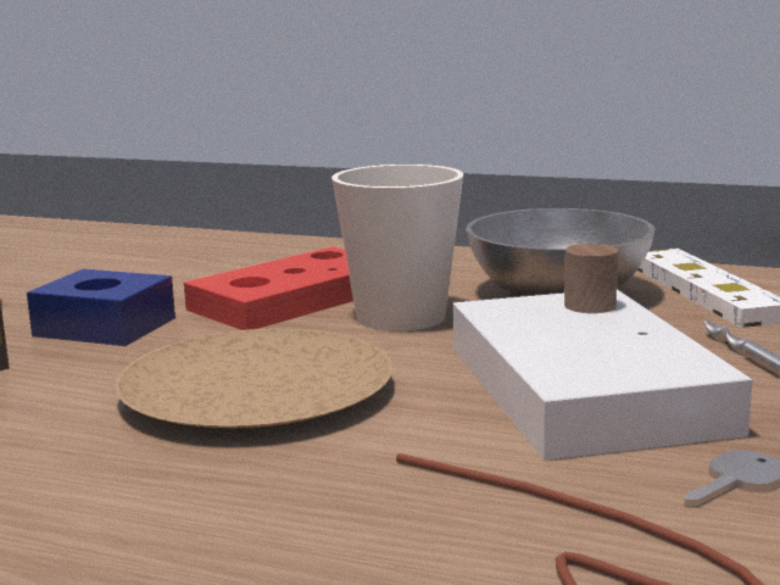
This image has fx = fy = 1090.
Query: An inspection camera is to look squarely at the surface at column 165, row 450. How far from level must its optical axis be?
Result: Approx. 90 degrees
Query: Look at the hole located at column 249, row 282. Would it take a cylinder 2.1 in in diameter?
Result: Nope
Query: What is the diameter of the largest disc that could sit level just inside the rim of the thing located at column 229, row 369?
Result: Approx. 5.1 in
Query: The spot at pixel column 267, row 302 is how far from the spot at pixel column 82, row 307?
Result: Approx. 4.1 in
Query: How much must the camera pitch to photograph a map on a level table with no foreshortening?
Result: Approx. 74 degrees
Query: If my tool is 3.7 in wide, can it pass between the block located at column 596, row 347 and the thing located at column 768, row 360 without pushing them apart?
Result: Nope
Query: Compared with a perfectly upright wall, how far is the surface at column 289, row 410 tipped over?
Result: Approx. 90 degrees
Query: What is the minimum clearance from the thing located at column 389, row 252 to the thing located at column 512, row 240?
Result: Approx. 0.7 in
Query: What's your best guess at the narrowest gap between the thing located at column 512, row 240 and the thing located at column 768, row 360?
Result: Approx. 2.3 in
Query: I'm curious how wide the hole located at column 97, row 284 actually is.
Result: Approx. 1.1 in
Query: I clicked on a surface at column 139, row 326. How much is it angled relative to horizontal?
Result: Approx. 90 degrees
